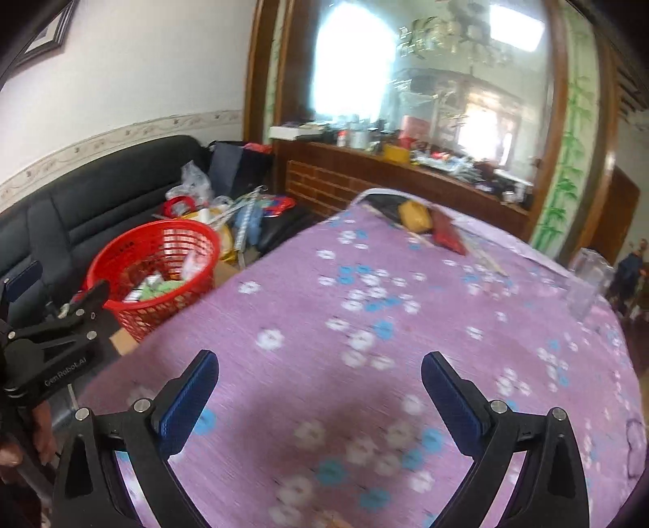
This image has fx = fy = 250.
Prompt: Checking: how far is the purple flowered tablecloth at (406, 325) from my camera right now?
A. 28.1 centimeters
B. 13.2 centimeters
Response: A.

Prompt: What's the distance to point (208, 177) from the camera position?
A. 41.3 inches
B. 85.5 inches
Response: A.

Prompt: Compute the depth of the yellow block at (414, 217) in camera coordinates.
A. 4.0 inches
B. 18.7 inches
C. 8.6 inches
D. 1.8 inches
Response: B.

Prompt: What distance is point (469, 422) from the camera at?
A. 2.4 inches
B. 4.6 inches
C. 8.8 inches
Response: A.

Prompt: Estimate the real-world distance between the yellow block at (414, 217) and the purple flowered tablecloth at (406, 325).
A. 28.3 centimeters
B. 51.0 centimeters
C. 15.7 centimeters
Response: A.

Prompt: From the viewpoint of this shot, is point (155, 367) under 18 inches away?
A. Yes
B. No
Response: A.

